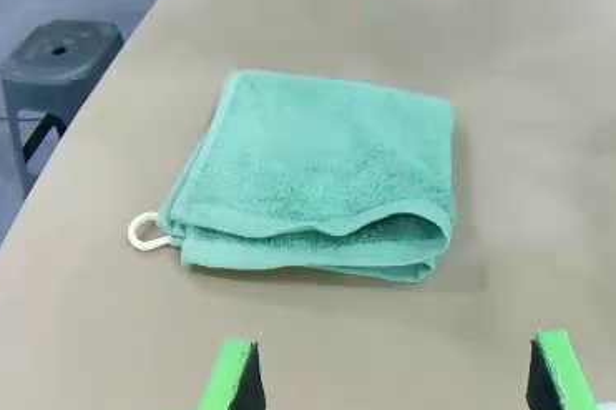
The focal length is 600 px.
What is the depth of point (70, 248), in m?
0.348
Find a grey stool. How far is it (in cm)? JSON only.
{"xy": [55, 68], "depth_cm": 120.4}
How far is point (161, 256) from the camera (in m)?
0.356
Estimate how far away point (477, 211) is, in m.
0.414
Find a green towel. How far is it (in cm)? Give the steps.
Position in the image: (321, 173)
Opposite edges: (187, 166), (450, 185)
Size in the image = √((450 − 187)² + (185 − 166)²) = 264 px
Actual size ≈ 18.5 cm
Distance = focal length × actual size ÷ size in the image = 600 × 18.5 ÷ 264 = 42.0 cm
